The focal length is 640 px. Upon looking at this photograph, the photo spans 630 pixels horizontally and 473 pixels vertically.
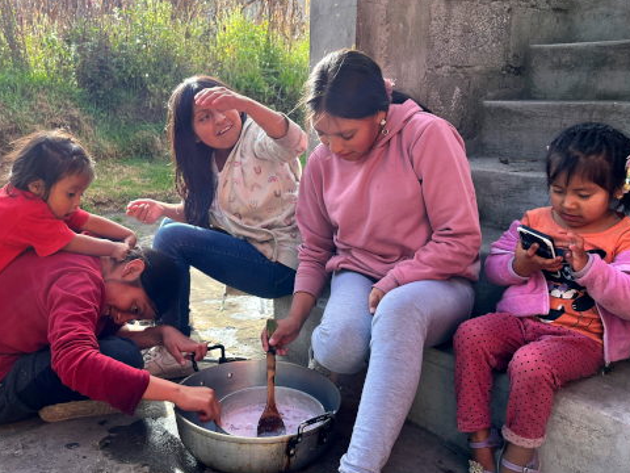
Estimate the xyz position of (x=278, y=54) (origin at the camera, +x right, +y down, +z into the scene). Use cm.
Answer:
(-41, -206, 720)

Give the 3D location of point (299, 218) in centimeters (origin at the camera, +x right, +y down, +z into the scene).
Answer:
(-6, -7, 243)

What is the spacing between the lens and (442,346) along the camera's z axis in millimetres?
2131

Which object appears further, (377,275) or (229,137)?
(229,137)

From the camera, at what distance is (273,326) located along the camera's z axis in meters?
2.02

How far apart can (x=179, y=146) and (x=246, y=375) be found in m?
1.04

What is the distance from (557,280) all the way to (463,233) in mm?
298

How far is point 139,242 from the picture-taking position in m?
4.49

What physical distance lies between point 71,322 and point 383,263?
1.03 metres

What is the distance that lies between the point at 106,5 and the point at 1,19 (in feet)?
4.72

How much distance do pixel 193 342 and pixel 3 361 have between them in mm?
694

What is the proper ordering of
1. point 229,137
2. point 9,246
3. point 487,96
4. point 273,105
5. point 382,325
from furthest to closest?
point 273,105 > point 487,96 > point 229,137 > point 9,246 > point 382,325

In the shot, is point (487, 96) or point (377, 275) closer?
point (377, 275)

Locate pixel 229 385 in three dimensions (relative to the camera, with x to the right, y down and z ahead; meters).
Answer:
(-0.31, 0.54, 2.30)

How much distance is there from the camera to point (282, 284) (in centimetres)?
271

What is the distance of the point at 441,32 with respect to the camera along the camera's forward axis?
123 inches

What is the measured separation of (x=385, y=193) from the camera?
6.93ft

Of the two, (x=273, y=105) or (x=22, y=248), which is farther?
(x=273, y=105)

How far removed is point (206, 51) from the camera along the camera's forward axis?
738 centimetres

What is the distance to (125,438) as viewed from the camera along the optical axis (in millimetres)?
2135

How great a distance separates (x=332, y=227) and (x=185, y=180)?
0.78 meters

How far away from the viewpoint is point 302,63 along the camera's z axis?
287 inches

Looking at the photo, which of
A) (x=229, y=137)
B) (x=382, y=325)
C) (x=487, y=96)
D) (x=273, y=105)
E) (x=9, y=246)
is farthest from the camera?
(x=273, y=105)
